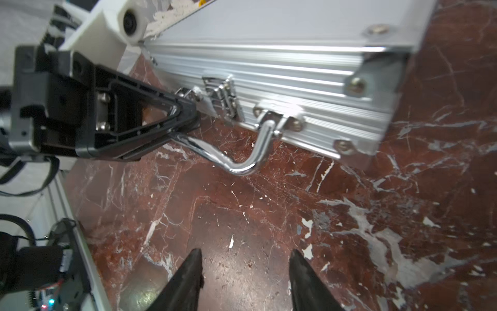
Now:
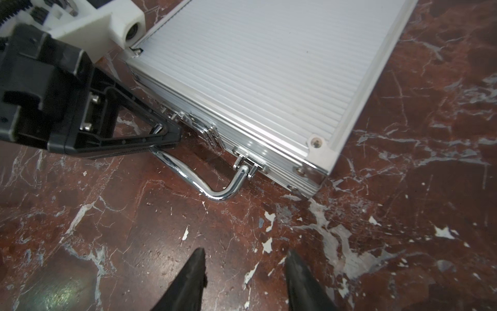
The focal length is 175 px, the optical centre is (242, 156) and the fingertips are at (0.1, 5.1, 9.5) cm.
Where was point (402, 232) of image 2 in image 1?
[471, 234]
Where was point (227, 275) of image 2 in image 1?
[272, 281]
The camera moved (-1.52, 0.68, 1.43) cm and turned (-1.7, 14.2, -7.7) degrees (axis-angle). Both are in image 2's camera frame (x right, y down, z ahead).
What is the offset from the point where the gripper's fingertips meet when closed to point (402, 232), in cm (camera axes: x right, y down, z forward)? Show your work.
In image 1: (471, 234)
Lens distortion: small
Without the rotation = (471, 234) rotated by (1.7, -14.2, 7.7) degrees = (371, 232)
Shift in x = 371 - 402 = -31 px
Pixels from centre = 371 - 242 = 129 px
Depth = (focal length * move right - pixels from centre * move ahead) / shift = (175 * (-1.52) - 129 * 1.43) / (-31) = (-266 - 184.47) / (-31) = -450.47 / (-31) = 14.5 cm
Right of the camera ≈ 13.3 cm
Down from the camera ≈ 5.9 cm
Offset = (right, down, depth) - fingertips = (13.3, 5.9, 14.5) - (0.1, 5.1, 9.5) = (13.2, 0.8, 5.0) cm
Is that point where the fingertips would close? no
